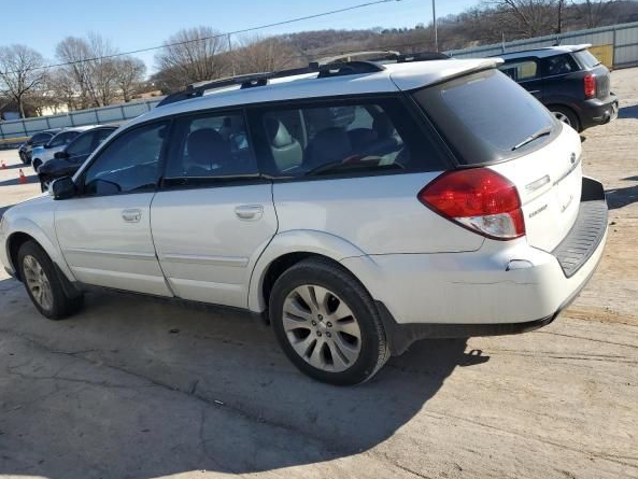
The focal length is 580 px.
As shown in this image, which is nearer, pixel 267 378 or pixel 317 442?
pixel 317 442

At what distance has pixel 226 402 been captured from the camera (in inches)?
146

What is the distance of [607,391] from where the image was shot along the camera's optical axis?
3280 millimetres

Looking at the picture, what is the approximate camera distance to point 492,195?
287cm

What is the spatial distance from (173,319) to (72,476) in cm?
212

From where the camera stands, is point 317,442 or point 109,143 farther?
point 109,143

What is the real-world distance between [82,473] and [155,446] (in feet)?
1.33

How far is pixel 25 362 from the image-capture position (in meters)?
4.71

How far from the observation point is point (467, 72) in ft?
11.4

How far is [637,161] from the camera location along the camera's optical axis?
29.1 ft

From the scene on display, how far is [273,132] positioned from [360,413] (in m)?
1.79

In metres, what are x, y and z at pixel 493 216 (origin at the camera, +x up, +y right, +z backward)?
(0.11, 0.86, -2.88)

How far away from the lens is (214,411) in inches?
142

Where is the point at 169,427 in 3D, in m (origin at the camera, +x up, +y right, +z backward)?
(-1.14, -0.90, -3.49)

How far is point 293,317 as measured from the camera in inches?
144

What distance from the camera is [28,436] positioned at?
3.59 meters

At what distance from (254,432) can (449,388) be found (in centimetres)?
119

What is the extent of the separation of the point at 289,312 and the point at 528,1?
7865cm

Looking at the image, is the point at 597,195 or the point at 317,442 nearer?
the point at 317,442

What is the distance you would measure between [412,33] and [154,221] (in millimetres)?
77151

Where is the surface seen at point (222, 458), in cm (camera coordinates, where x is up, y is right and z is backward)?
(-119, -53, -316)

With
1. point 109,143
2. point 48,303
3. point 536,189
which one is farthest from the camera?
point 48,303

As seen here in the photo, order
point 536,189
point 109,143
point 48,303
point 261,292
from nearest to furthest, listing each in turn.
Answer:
point 536,189, point 261,292, point 109,143, point 48,303
